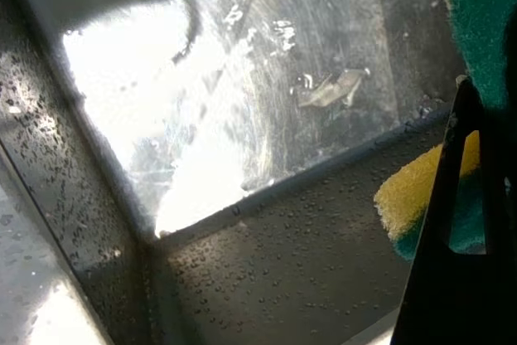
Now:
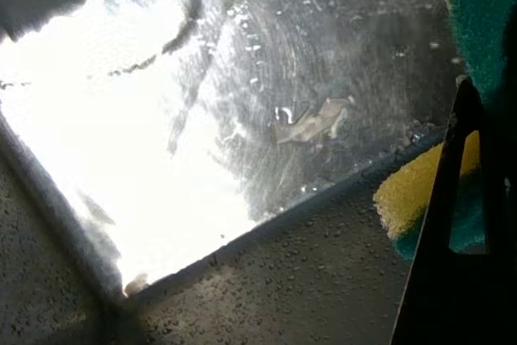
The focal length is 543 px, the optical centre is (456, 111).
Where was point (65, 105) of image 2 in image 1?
[115, 56]
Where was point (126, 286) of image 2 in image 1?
[158, 229]
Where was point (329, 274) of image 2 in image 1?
[343, 220]
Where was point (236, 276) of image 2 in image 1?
[258, 224]
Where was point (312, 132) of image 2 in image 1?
[331, 98]
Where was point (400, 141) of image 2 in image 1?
[411, 114]
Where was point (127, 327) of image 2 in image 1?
[159, 263]
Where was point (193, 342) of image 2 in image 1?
[219, 273]
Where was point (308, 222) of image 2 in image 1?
[324, 181]
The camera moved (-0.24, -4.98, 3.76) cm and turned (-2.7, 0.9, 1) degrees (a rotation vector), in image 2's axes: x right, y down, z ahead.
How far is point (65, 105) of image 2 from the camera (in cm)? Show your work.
Match in image 1: (115, 56)
Lens distortion: small
Without the rotation = (115, 56) rotated by (2.7, -0.9, -1) degrees = (100, 35)
Shift in y = 35 − 105 = -70 px
Pixels from centre = 35 − 111 = -76 px
Depth = (focal length × move down − pixels from centre × move ahead) ÷ shift = (543 × (-4.98) − (-76) × 3.76) ÷ (-70) = (-2704.14 − (-285.76)) ÷ (-70) = -2418.38 ÷ (-70) = 34.5 cm
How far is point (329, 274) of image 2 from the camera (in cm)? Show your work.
Match in image 1: (343, 220)
Lens distortion: small
Without the rotation = (343, 220) rotated by (2.7, -0.9, -1) degrees = (337, 196)
Shift in y = 196 − 274 = -78 px
Pixels from centre = 196 − 111 = 85 px
Depth = (focal length × move down − pixels from centre × move ahead) ÷ shift = (543 × (-4.98) − 85 × 3.76) ÷ (-78) = (-2704.14 − 319.6) ÷ (-78) = -3023.74 ÷ (-78) = 38.8 cm
